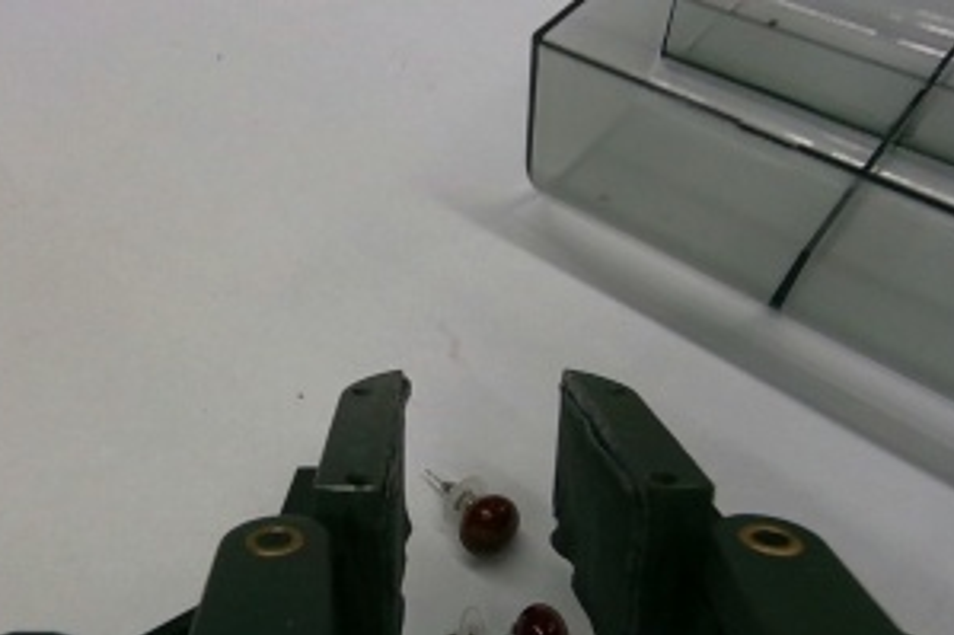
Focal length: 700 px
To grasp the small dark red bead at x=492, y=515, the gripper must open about 1.1 centimeters.
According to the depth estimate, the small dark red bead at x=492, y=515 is 12.1 centimeters from the camera.
